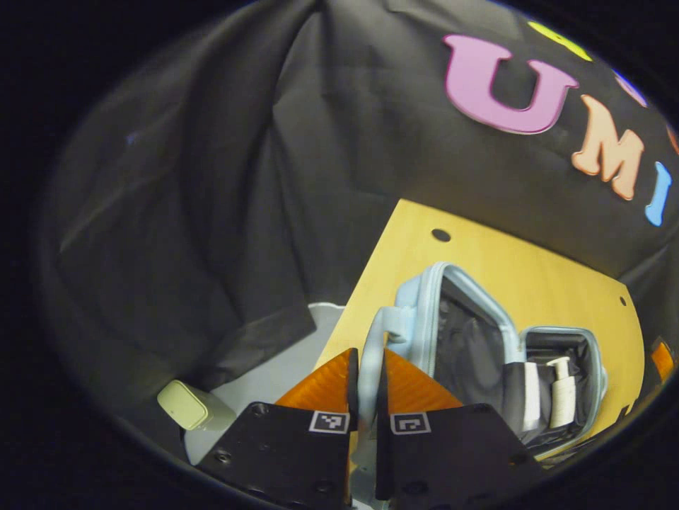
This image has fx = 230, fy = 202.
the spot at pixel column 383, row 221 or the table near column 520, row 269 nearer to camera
table near column 520, row 269
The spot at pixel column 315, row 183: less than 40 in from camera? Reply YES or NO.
YES
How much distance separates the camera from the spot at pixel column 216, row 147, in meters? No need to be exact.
0.38
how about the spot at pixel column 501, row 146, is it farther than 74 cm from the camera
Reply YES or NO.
NO
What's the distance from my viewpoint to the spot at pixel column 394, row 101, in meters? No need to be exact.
0.41
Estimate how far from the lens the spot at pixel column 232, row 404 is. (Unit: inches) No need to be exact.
26
